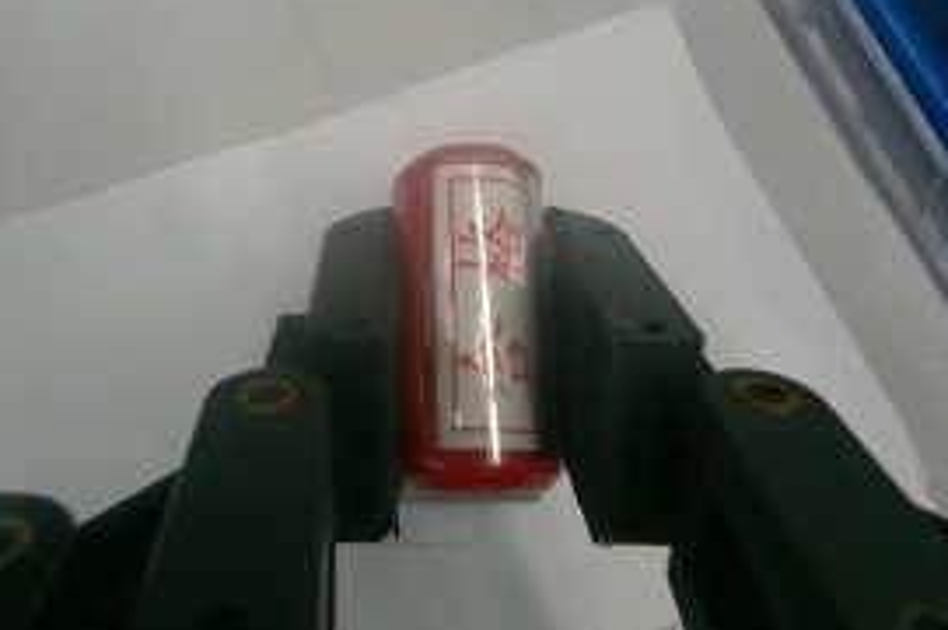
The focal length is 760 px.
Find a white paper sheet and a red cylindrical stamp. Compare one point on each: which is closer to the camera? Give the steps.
White paper sheet: pixel (85, 309), depth ≈ 13.4 cm
Red cylindrical stamp: pixel (477, 428), depth ≈ 8.4 cm
Comparison: 8.4 < 13.4
Closer: red cylindrical stamp
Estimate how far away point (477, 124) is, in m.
0.146
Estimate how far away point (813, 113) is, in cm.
15.0
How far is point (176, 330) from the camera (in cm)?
13.3
